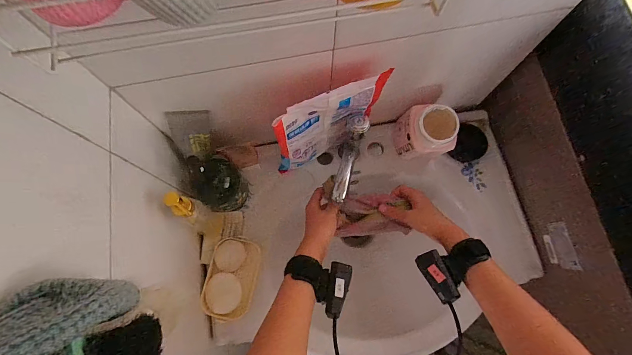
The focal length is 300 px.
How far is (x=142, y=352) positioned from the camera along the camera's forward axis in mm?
235

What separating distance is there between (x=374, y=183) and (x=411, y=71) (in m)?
0.226

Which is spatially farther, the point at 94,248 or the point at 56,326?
the point at 94,248

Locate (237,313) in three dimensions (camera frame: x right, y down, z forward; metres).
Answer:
(-0.134, 0.232, 0.504)

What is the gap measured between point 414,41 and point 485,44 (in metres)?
0.114

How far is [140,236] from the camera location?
36.2 cm

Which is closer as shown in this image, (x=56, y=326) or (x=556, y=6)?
(x=56, y=326)

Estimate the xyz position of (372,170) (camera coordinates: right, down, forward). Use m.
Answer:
(0.117, -0.015, 0.607)

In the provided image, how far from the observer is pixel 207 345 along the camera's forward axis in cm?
49.9

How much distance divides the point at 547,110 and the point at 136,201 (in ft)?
2.030

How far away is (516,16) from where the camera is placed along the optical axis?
1.385 ft

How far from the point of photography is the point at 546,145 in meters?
0.485

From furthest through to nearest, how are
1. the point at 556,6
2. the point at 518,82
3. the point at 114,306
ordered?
the point at 518,82, the point at 556,6, the point at 114,306

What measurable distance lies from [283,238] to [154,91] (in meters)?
0.325

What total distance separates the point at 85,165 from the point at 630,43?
0.652 m

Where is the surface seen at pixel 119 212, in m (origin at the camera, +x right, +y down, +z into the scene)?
(-0.219, 0.039, 0.330)

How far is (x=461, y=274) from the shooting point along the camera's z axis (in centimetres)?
40.9

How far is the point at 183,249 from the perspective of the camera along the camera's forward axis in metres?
0.477

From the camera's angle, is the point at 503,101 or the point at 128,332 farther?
the point at 503,101

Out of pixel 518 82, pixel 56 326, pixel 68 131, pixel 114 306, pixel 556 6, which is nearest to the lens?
pixel 56 326

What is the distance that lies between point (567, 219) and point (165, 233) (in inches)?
24.08

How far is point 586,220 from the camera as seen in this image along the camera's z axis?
0.424m

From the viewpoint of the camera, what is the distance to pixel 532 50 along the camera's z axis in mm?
471
